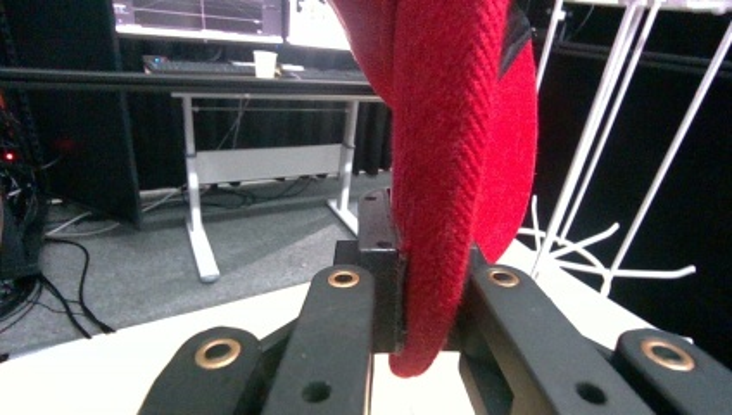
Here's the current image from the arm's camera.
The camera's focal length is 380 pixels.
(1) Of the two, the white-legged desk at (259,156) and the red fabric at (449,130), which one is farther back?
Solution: The white-legged desk.
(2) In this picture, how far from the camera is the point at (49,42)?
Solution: 1.28 meters.
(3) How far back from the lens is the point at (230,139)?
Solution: 1.85 meters.
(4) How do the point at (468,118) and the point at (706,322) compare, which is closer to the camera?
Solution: The point at (468,118).
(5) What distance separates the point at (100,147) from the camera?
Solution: 1.37 meters.
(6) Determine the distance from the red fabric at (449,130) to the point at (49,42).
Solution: 1.73 meters.
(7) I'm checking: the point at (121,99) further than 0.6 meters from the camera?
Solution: Yes.
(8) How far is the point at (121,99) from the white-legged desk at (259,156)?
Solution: 0.59 meters.
